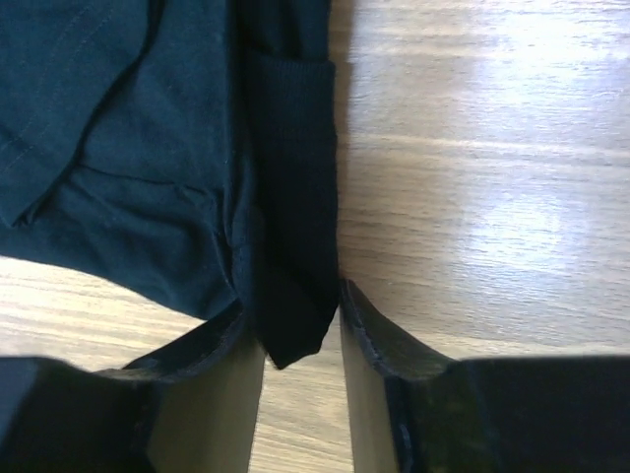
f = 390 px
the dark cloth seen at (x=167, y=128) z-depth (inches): 5.6
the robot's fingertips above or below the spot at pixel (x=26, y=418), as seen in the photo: above
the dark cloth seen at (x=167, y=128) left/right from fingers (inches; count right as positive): -2.0
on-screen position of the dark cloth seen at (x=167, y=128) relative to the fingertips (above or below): above
